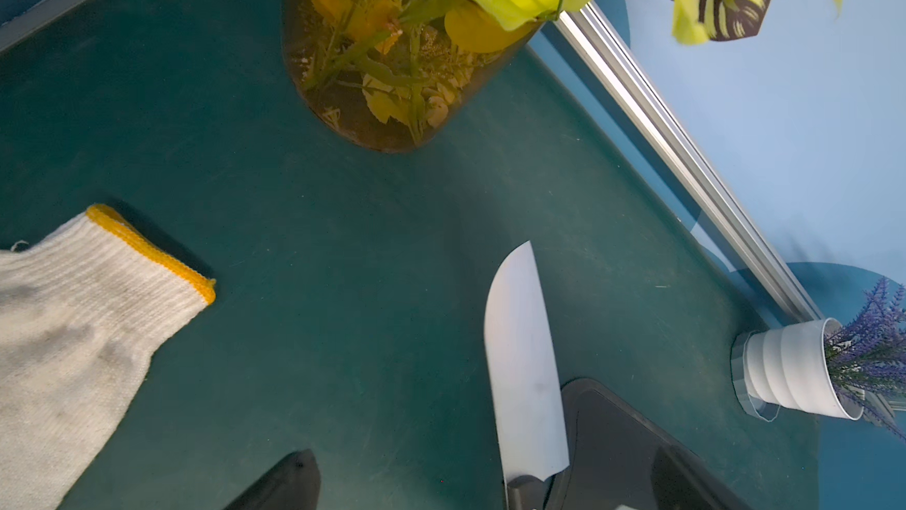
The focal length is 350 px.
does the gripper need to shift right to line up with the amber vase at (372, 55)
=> No.
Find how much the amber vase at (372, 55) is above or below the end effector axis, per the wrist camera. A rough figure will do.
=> Approximately 91 millimetres up.
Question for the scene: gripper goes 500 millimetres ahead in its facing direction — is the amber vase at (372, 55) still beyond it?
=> No.
